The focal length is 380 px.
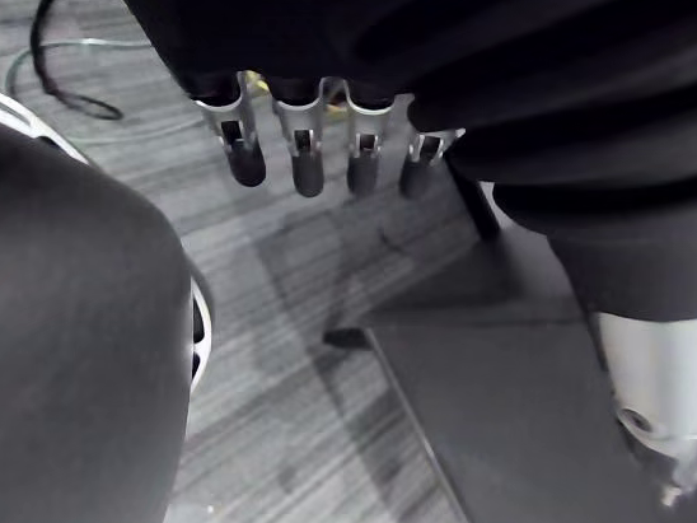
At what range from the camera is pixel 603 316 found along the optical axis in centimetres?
10.3

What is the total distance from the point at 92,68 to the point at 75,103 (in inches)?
2.69

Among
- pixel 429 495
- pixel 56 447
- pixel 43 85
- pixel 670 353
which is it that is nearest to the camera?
pixel 670 353

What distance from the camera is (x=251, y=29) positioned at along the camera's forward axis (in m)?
0.07

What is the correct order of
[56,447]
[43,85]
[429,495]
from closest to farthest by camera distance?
[56,447] < [43,85] < [429,495]

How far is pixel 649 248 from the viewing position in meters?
0.07

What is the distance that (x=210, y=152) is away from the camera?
0.67 meters

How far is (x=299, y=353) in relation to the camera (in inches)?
26.42

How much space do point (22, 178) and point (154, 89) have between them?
2.064ft

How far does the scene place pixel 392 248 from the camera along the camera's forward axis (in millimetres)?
788

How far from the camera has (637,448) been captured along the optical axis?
5.28 inches

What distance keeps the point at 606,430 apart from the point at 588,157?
11.31 inches

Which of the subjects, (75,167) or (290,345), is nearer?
(75,167)

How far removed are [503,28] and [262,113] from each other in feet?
2.43

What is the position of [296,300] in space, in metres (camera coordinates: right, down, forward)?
(-0.092, 0.071, 0.687)

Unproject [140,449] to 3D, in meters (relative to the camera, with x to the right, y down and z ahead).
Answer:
(-0.082, 0.074, 0.153)

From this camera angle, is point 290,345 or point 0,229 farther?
point 290,345

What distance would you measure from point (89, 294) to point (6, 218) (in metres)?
0.03

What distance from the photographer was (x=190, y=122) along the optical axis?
0.67 m

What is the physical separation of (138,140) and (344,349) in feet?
1.62

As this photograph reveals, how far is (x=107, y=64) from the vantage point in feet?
2.06

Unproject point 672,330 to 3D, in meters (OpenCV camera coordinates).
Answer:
(0.079, 0.017, 0.092)

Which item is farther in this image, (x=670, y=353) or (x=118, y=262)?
(x=118, y=262)
